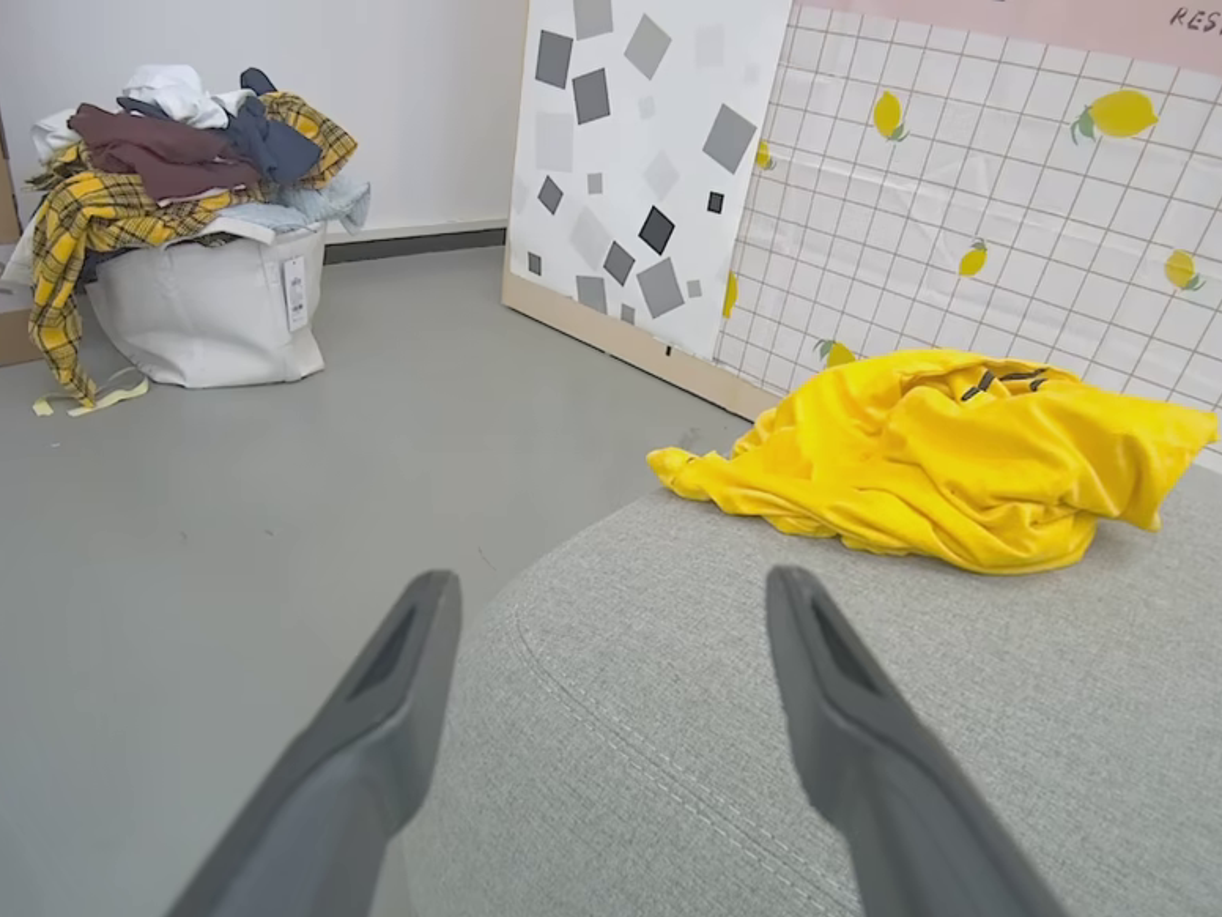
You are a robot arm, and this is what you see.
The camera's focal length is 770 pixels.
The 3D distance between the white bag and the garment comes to 106.0 centimeters.
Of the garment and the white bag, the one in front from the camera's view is the garment.
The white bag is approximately 21.2 centimeters in width.
